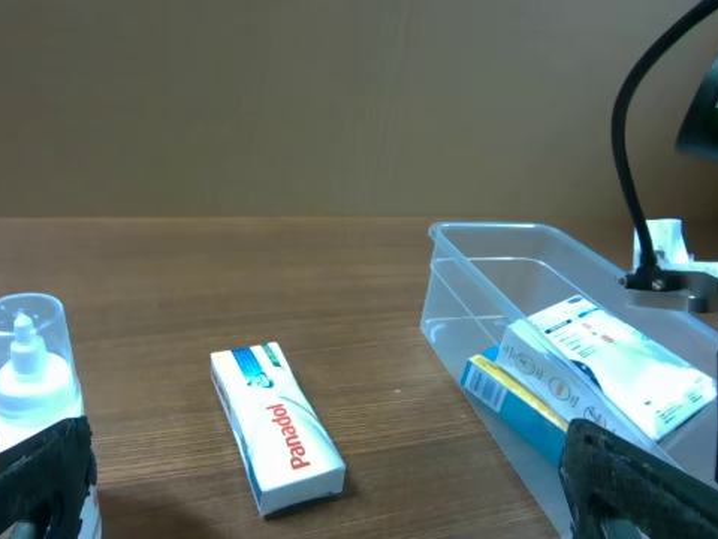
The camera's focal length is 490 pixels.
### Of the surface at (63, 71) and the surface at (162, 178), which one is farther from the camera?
surface at (162, 178)

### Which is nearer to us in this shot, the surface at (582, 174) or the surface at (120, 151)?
surface at (120, 151)

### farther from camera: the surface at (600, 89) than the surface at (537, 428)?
yes

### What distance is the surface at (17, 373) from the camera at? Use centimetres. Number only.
17.7

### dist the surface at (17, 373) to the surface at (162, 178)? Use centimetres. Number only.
41.9

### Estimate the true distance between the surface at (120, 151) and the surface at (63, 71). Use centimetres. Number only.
9.5

